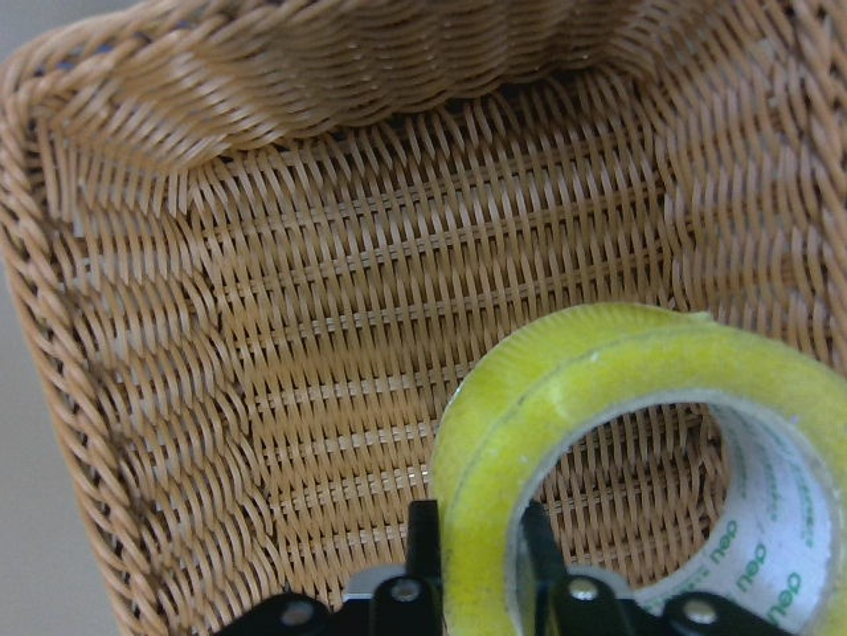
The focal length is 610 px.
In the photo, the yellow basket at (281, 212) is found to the left of the gripper.
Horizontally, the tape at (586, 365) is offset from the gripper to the right.
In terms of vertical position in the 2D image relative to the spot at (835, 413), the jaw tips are further down.
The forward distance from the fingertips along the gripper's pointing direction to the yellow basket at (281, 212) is 3.3 in.
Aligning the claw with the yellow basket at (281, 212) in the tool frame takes 2.7 in to the left and 3.5 in up.
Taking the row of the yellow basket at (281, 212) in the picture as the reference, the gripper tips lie below it.
